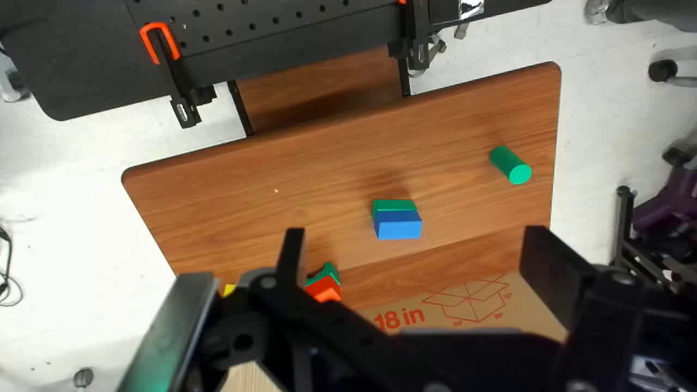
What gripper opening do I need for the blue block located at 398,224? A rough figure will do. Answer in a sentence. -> Width-wise, the blue block located at 398,224 comes in at 4 cm.
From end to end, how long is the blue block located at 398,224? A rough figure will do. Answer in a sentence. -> The physical length of the blue block located at 398,224 comes to roughly 7 cm.
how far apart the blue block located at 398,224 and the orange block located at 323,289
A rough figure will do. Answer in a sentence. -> The distance separating the blue block located at 398,224 and the orange block located at 323,289 is roughly 16 cm.
